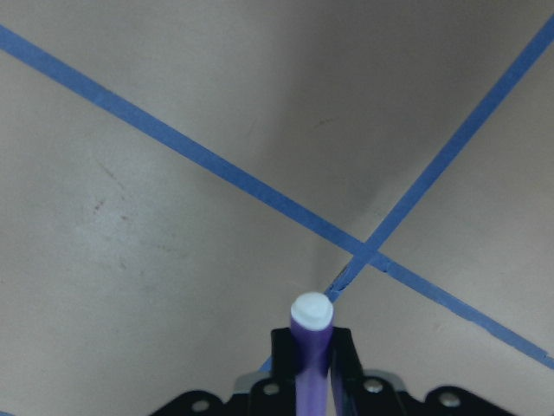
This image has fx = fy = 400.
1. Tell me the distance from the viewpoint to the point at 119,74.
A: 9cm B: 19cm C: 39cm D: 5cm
B
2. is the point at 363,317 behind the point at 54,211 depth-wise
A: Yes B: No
A
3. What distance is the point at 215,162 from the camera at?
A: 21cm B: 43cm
A
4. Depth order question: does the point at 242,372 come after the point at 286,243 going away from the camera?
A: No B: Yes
B
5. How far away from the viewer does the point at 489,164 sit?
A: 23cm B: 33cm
A
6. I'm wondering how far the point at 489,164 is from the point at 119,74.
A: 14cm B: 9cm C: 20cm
C
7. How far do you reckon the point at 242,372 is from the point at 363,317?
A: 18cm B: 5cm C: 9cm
C
